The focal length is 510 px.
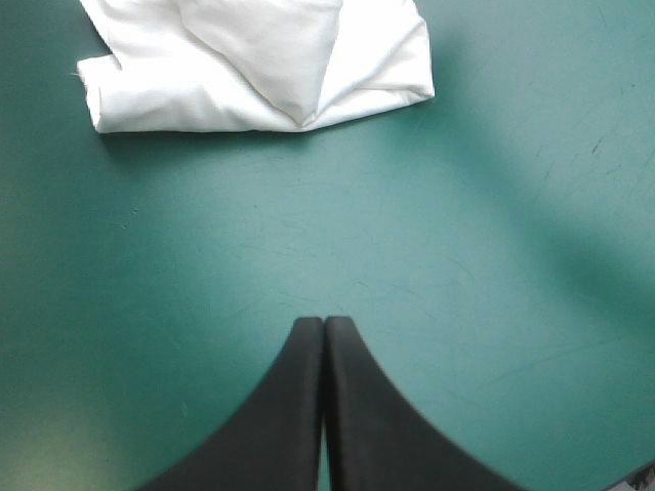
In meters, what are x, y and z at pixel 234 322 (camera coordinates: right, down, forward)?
(-0.066, 0.054, 0.363)

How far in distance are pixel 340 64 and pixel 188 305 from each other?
0.232 meters

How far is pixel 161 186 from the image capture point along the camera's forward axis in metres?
0.382

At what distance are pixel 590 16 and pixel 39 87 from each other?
479 millimetres

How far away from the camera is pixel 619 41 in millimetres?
457

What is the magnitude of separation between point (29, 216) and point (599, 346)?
0.426 meters

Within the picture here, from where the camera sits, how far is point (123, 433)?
33.9cm

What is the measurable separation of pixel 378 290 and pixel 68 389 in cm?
22.1

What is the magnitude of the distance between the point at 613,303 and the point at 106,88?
404 millimetres

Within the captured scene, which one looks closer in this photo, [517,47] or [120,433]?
[120,433]

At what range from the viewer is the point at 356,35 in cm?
42.9

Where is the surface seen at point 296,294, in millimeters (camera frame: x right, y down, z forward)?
(-22, 36, 371)

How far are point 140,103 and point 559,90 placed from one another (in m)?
0.345

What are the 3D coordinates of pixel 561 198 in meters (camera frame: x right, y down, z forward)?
(0.188, -0.038, 0.411)

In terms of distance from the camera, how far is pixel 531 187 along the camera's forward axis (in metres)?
0.411

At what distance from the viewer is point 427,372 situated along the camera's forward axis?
0.366 meters

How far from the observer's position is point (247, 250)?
37.6 centimetres

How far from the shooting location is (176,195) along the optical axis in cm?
38.1

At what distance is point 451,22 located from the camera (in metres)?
0.444
